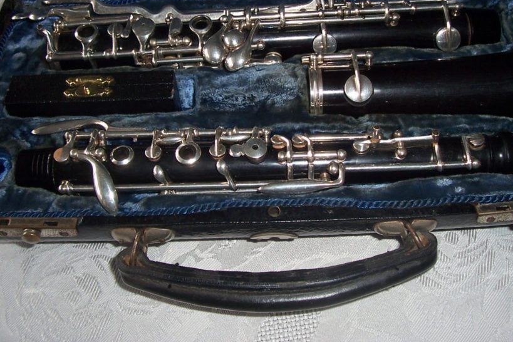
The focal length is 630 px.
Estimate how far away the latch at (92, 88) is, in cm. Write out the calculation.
Edges: (65, 82), (114, 82)
Actual size ≈ 2.6 cm
Size in the image = 114 − 65 = 49 px
Distance = focal length × actual size ÷ size in the image = 630 × 2.6 ÷ 49 = 33.4 cm
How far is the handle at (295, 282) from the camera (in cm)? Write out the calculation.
Edges: (112, 268), (437, 258)
Actual size ≈ 14.6 cm
Size in the image = √((437 − 112)² + (268 − 258)²) = 325 px
Distance = focal length × actual size ÷ size in the image = 630 × 14.6 ÷ 325 = 28.3 cm
